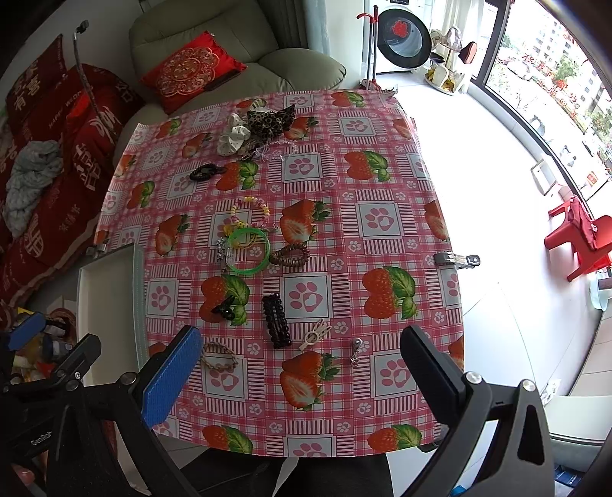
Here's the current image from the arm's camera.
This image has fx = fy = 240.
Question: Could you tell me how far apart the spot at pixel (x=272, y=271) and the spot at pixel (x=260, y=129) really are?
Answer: 31 cm

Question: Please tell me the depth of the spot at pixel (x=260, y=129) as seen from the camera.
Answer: 44 cm

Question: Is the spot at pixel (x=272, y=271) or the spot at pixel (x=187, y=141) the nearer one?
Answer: the spot at pixel (x=272, y=271)

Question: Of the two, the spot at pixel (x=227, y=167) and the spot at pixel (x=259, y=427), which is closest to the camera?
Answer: the spot at pixel (x=259, y=427)

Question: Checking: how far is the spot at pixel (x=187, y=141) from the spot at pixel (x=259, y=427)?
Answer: 64 cm

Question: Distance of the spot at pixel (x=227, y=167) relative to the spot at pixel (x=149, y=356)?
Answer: 40 cm

